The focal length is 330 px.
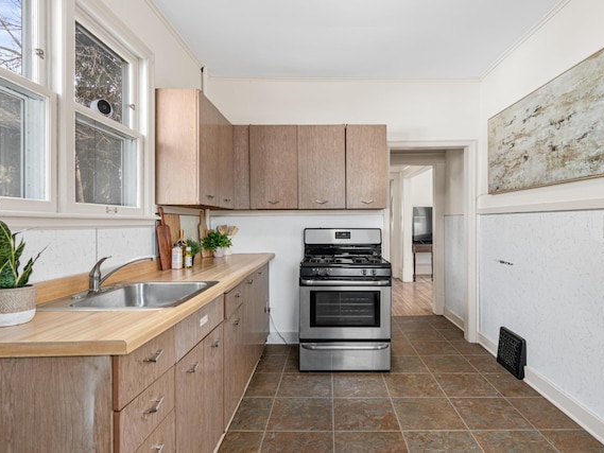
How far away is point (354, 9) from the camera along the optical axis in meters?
2.22

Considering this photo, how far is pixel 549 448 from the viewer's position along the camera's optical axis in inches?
68.2

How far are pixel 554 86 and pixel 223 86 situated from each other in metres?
2.79

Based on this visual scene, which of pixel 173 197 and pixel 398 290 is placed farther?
pixel 398 290

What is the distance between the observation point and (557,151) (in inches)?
82.6

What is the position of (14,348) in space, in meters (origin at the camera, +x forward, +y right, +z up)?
(0.94, -0.78, -0.33)

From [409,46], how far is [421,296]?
3.83 m

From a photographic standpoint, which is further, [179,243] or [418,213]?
[418,213]

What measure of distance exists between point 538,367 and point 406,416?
110 centimetres

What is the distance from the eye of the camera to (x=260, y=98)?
10.9 ft

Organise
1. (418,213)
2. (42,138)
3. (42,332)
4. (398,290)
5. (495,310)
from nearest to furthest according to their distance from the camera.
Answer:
(42,332)
(42,138)
(495,310)
(398,290)
(418,213)

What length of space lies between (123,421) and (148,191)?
4.96 ft

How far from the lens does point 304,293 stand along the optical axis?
8.82ft

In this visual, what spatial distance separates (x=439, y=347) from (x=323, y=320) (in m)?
1.30

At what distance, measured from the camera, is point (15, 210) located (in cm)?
129

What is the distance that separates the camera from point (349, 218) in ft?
10.8

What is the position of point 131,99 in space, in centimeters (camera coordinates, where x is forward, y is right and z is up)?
(211, -106, 79)

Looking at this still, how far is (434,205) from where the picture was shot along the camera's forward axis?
167 inches

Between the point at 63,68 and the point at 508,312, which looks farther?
the point at 508,312

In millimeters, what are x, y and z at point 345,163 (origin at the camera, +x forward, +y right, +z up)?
(2955, 396, 563)

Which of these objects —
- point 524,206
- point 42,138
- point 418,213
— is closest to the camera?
point 42,138

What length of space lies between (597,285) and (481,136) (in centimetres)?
186

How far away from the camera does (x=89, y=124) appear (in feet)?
5.76
